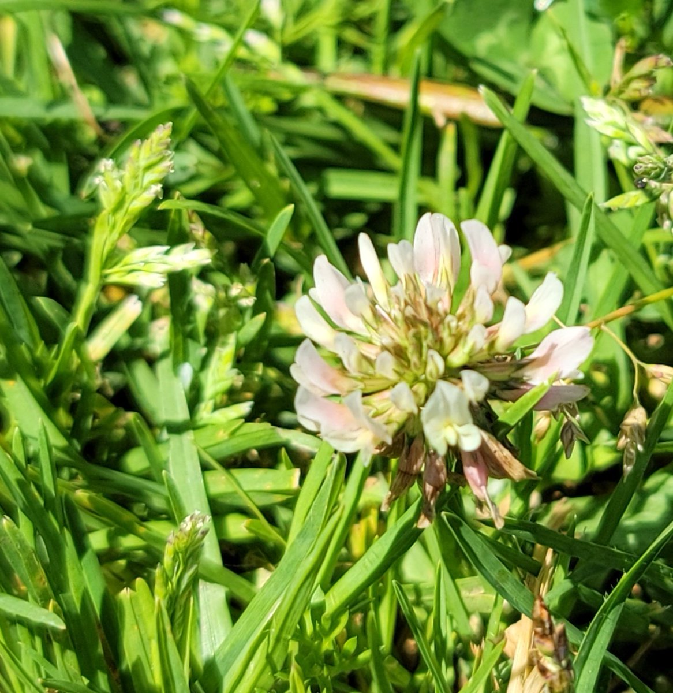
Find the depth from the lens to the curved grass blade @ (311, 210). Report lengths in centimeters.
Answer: Approximately 11.3 cm.
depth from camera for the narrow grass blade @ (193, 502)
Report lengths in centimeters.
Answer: About 10.1 cm from the camera.
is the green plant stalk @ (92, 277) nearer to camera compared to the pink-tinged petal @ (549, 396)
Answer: no
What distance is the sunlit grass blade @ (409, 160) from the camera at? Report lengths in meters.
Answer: 0.115 m from the camera.
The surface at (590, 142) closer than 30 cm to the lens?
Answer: yes
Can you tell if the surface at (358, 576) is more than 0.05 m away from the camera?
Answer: yes
